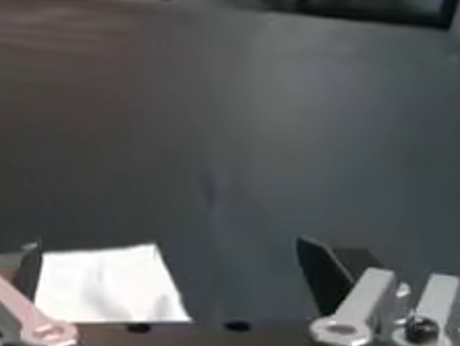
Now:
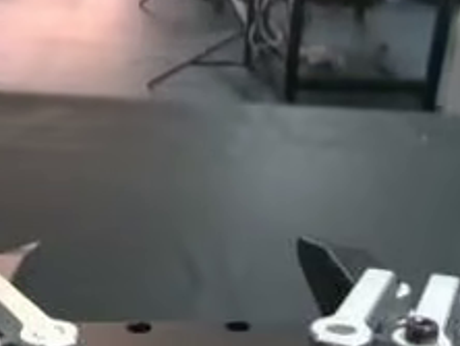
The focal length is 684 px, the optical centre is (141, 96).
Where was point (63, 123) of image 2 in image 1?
[68, 22]
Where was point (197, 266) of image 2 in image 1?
[210, 177]
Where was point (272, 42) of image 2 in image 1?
out of view
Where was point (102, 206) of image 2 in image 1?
[108, 110]
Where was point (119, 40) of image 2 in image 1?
out of view
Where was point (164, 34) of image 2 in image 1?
out of view
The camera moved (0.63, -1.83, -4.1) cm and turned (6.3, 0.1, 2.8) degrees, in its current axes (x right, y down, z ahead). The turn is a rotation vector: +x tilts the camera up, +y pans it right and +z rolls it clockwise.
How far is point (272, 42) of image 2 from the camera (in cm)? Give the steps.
Match in image 1: out of view, so can't triangulate
Depth ≈ 255.2 cm
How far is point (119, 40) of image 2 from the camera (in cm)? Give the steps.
Match in image 1: out of view, so can't triangulate
Depth ≈ 310.1 cm
